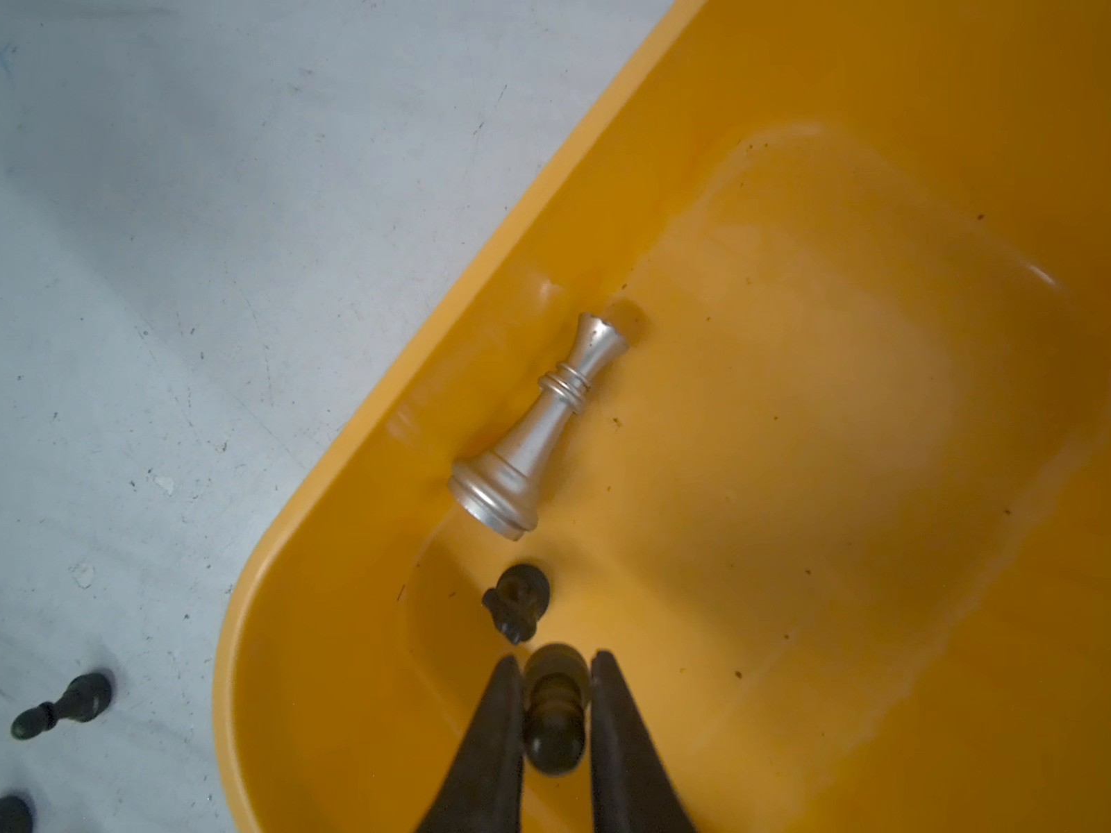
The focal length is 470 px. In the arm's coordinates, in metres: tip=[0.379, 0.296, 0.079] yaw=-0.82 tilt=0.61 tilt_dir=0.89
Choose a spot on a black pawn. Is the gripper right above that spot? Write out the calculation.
Black pawn: at (553, 720)
Going straight down, the gripper lands at: (554, 682)
Error right in the image ≈ 0.001 m
Error up in the image ≈ -0.002 m
Image right, in the arm's axes = (cos(yaw), sin(yaw)) = (cos(-0.82), sin(-0.82)) = (0.682, -0.731)
Image up, in the arm's axes = (-sin(yaw), cos(yaw)) = (0.731, 0.682)
Move = error right × image right + error up × image up = 0.001 × (0.682, -0.731) + (-0.002) × (0.731, 0.682) = (-0.001, -0.002) m
New position = tip + move = (0.379, 0.296) + (-0.001, -0.002) = (0.378, 0.294) m
Length of the move = √((-0.001)² + (-0.002)²) = 0.002 m
Lined up (within 0.02 m)? 0.002 < 0.02, so yes
